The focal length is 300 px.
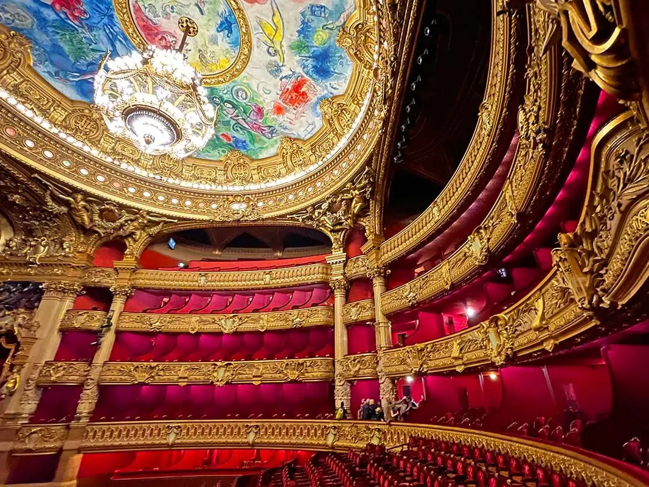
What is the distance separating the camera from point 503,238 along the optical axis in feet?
14.9

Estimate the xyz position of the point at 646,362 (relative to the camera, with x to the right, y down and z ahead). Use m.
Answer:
(3.37, 1.25, 3.23)

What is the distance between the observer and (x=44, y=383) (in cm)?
830

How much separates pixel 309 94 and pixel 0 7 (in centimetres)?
847

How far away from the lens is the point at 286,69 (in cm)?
937

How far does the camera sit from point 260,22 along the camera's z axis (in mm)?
8607

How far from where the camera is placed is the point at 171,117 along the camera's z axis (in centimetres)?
806

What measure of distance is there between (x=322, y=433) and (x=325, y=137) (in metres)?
8.72

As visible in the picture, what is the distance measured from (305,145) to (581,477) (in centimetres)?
1041

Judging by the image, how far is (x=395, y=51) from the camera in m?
5.71

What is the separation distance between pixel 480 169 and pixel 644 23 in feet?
14.3

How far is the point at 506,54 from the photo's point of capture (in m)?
3.72

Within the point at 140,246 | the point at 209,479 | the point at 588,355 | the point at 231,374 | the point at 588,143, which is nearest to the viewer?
the point at 588,143

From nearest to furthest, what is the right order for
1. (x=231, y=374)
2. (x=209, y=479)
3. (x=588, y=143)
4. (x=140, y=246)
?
(x=588, y=143), (x=209, y=479), (x=231, y=374), (x=140, y=246)

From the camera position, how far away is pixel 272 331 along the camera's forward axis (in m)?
9.79

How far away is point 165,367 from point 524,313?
9281mm

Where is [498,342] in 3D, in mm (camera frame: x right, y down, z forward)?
(2465, 1403, 4348)

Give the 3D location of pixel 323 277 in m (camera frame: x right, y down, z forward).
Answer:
(-0.05, 1.11, 10.02)

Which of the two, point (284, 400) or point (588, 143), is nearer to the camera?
point (588, 143)

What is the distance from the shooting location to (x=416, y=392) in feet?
25.7

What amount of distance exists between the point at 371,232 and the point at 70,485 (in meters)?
10.1

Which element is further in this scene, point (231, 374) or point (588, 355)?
point (231, 374)

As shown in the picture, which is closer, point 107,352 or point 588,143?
point 588,143
